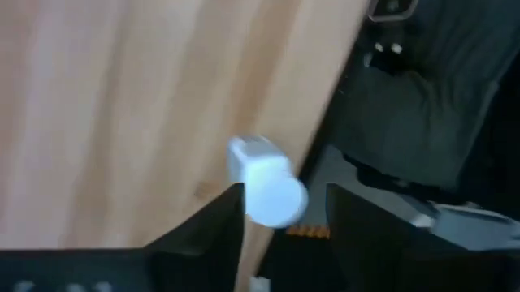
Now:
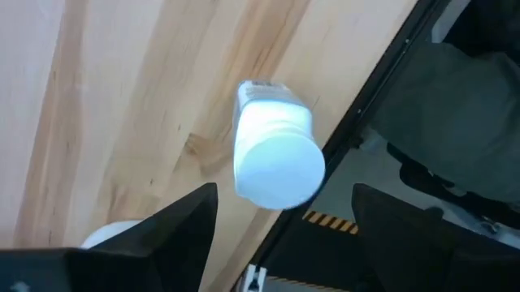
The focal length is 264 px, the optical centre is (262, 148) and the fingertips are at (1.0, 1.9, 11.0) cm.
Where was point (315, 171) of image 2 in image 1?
[295, 198]
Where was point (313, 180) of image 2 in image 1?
[294, 204]
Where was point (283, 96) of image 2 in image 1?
[268, 150]
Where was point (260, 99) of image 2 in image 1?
[254, 155]
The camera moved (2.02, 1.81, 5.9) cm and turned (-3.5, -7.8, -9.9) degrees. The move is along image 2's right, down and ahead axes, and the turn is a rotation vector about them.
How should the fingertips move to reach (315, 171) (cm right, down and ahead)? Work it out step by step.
Same point in image 1: (295, 198)
Lens distortion: small
With the camera's turn undone = (295, 198) rotated by (3.5, 7.8, 9.9) degrees = (324, 191)
Disparity in y = 191 - 171 = 20 px
Pixels from centre = 191 - 148 = 43 px
Depth = (focal length * move down - pixels from centre * move ahead) / disparity = (264 * 1.81 - 43 * 5.9) / 20 = (477.84 - 253.7) / 20 = 224.14 / 20 = 11.2 cm
Right of the camera = (x - centre x) * depth / focal length = (315 - 262) * 11.2 / 264 = 2.2 cm
Down from the camera = (y - centre y) * depth / focal length = (171 - 148) * 11.2 / 264 = 1.0 cm
Offset = (right, down, depth) - fingertips = (2.2, 1.0, 11.2) - (1.0, 1.9, 11.0) = (1.2, -0.9, 0.2) cm
Would closing now pinch that exact spot? maybe
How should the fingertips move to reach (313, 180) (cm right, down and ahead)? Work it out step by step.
Same point in image 1: (294, 204)
Lens distortion: small
With the camera's turn undone = (294, 204) rotated by (3.5, 7.8, 9.9) degrees = (322, 196)
Disparity in y = 196 - 180 = 16 px
Pixels from centre = 196 - 148 = 48 px
Depth = (focal length * move down - pixels from centre * move ahead) / disparity = (264 * 1.81 - 48 * 5.9) / 16 = (477.84 - 283.2) / 16 = 194.64 / 16 = 12.2 cm
Right of the camera = (x - centre x) * depth / focal length = (313 - 262) * 12.2 / 264 = 2.4 cm
Down from the camera = (y - centre y) * depth / focal length = (180 - 148) * 12.2 / 264 = 1.5 cm
Offset = (right, down, depth) - fingertips = (2.4, 1.5, 12.2) - (1.0, 1.9, 11.0) = (1.4, -0.4, 1.2) cm
Would closing now pinch that exact spot? maybe
